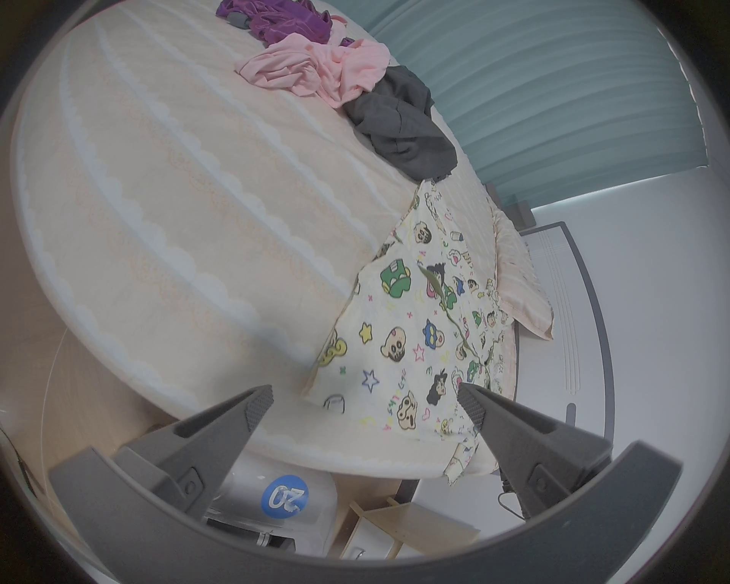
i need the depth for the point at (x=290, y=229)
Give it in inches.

6.7 in

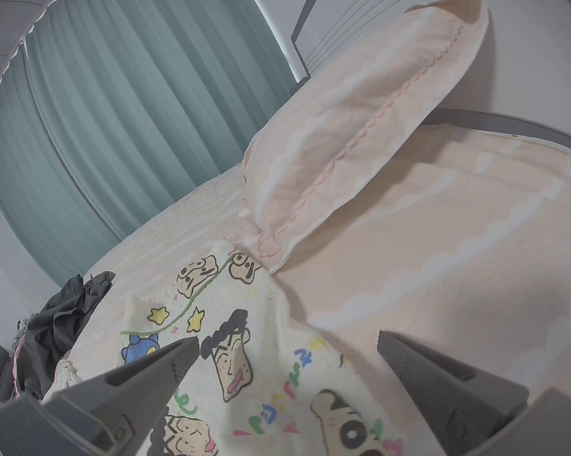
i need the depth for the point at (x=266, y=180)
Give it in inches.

7.1 in

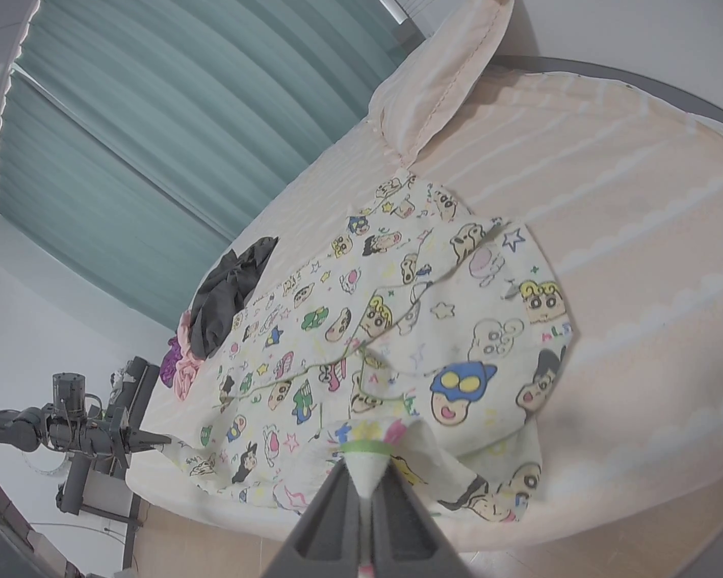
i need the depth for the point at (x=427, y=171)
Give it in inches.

17.5 in

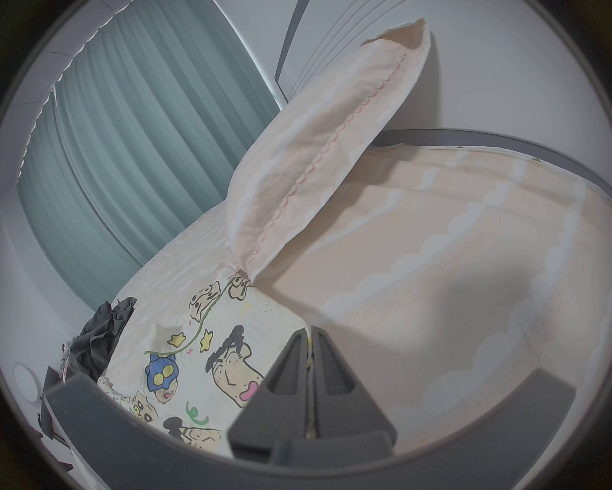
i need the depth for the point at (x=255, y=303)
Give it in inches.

4.6 in

